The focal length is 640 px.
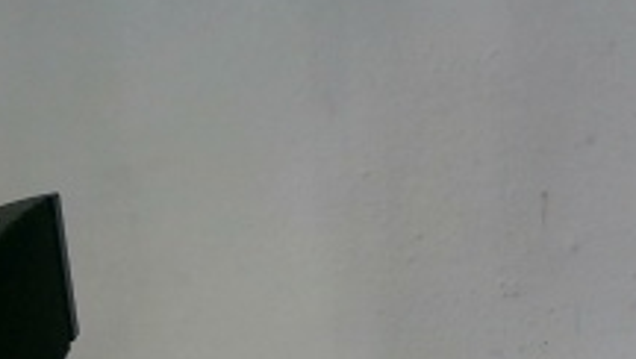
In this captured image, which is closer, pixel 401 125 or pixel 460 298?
pixel 401 125

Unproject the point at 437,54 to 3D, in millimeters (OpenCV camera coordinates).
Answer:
(45, -47, 241)

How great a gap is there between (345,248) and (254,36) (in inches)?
3.63

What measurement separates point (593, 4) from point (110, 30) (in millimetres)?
180

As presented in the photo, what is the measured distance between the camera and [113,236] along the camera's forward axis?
0.264m

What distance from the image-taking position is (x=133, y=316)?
0.901 feet

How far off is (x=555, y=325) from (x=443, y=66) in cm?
12.1

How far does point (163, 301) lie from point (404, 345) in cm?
10.5

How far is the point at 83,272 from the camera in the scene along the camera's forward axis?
26.9 cm

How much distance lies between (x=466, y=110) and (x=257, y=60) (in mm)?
82

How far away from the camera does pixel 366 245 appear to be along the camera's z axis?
10.36 inches

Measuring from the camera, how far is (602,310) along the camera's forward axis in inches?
10.62

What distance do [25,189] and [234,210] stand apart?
0.284 ft

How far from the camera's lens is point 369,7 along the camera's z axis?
237 millimetres

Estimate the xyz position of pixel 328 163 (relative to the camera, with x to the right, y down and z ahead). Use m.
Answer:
(0.004, -0.006, 0.253)

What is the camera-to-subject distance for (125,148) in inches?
9.98

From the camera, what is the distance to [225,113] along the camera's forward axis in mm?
249

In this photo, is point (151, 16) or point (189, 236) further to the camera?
point (189, 236)

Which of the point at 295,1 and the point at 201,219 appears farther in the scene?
the point at 201,219

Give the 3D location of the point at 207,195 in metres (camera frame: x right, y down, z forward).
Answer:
(-0.045, 0.007, 0.258)

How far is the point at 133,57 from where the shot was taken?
0.798ft
